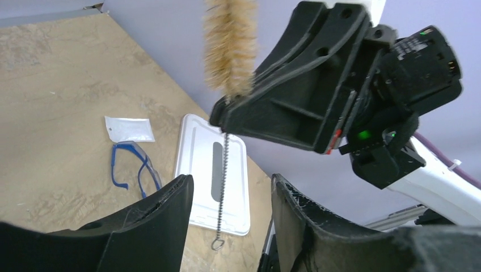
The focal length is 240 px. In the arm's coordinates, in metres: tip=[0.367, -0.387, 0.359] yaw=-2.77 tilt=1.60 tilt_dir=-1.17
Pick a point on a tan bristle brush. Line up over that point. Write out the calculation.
Tan bristle brush: at (231, 24)
Where the gripper would land: below the picture
Offset right in the picture: about -0.053 m
Offset up in the picture: about 0.020 m
Picture right, in the arm's axes = (cos(yaw), sin(yaw)) = (cos(-2.77), sin(-2.77)) = (-0.932, -0.363)
Picture up, in the arm's axes = (-sin(yaw), cos(yaw)) = (0.363, -0.932)
Move = offset right * picture right + offset up * picture up = -0.053 * (-0.932, -0.363) + 0.020 * (0.363, -0.932) = (0.057, 0.001) m
New position = tip + move = (0.367, -0.387) + (0.057, 0.001) = (0.424, -0.386) m
Length of the move = sqrt(0.057^2 + 0.001^2) = 0.057 m
Lined up before the move (within 0.02 m)? 0.057 >= 0.02, so no
